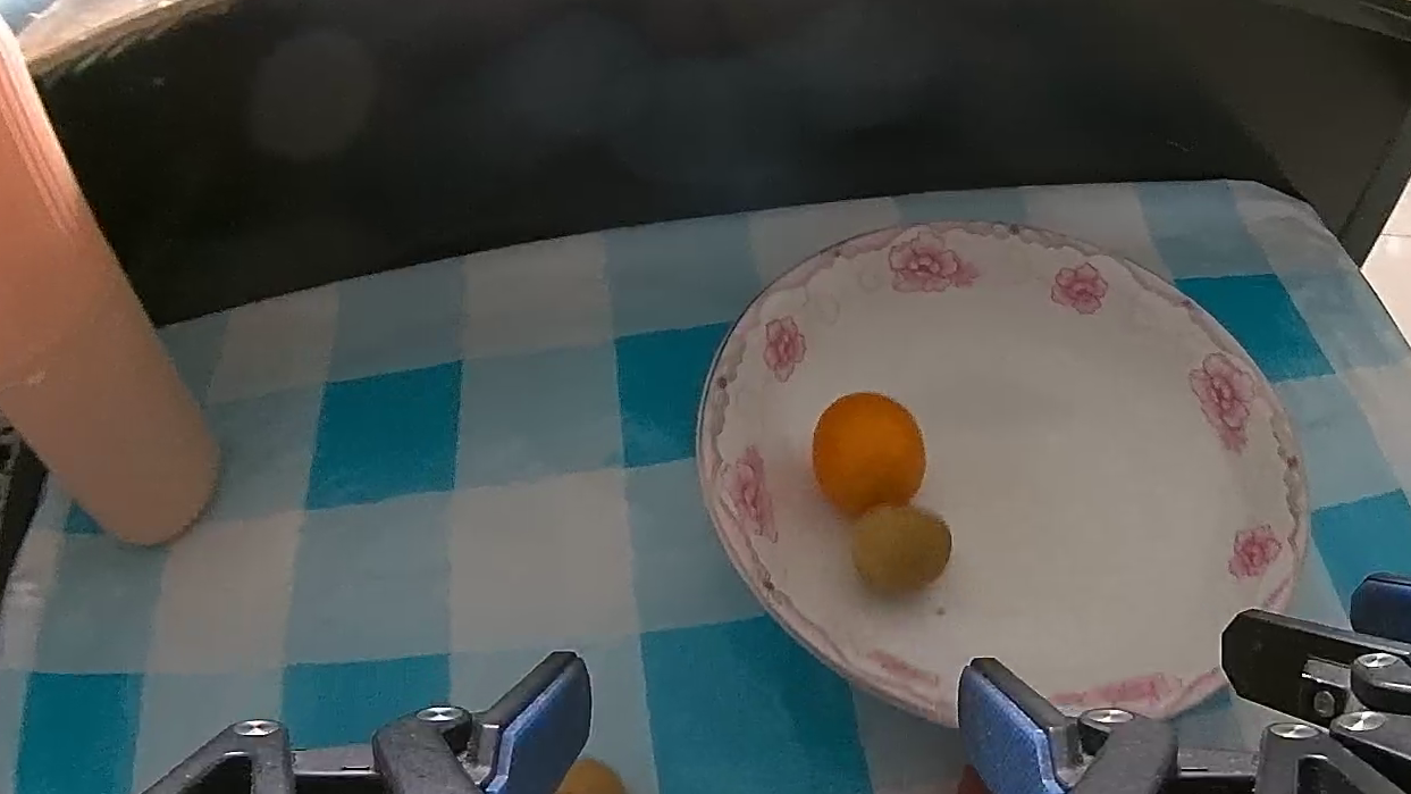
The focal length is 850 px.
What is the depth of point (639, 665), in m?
0.231
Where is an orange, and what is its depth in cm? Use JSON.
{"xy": [867, 450], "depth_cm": 23.2}
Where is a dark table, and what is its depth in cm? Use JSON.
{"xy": [736, 86], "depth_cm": 27.2}
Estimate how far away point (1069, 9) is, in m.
0.259
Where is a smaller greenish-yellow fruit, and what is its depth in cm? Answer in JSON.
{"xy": [901, 549], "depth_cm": 22.4}
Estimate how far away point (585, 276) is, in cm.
30.9
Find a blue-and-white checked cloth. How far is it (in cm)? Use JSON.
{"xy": [372, 437], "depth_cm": 27.1}
